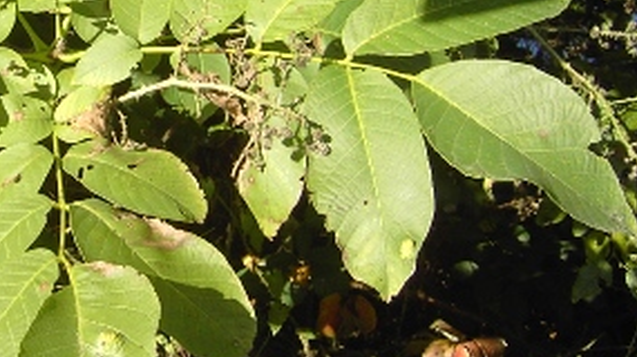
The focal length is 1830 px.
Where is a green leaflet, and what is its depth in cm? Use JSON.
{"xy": [369, 175], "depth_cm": 95.0}
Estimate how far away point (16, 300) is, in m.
0.932
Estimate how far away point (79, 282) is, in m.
0.932
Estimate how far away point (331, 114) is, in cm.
97.0
